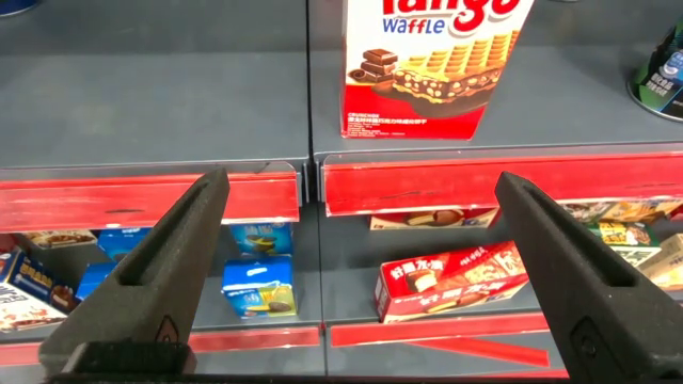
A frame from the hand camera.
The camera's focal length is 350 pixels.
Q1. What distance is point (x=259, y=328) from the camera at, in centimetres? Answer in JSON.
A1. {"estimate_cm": 55.2}

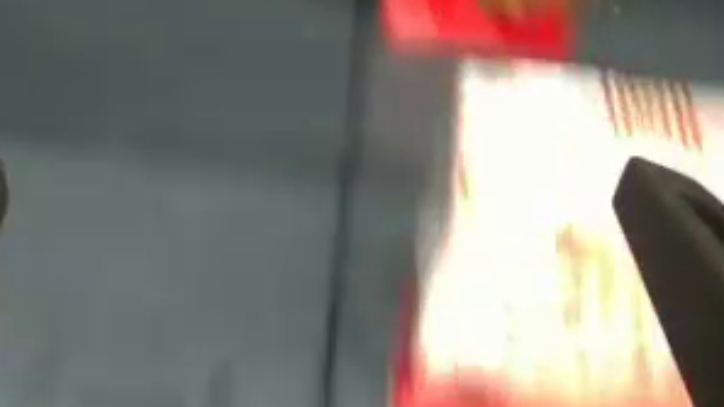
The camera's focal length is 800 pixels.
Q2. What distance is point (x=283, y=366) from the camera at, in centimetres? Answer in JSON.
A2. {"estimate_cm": 31.7}

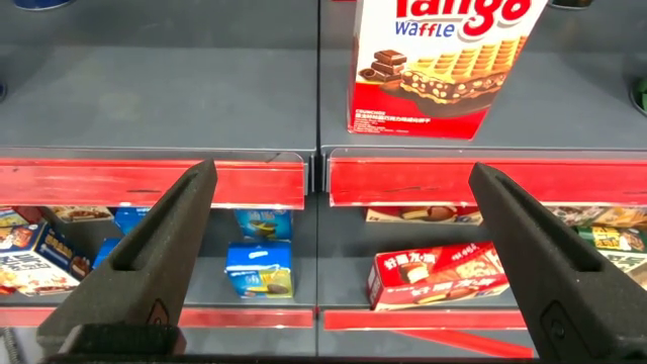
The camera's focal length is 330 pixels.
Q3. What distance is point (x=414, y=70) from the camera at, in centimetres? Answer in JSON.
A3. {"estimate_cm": 20.6}

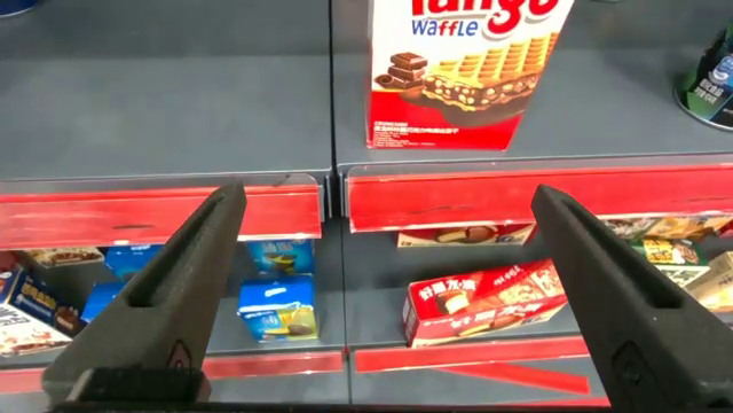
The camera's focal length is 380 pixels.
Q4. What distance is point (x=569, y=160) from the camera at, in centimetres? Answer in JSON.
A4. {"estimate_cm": 25.6}

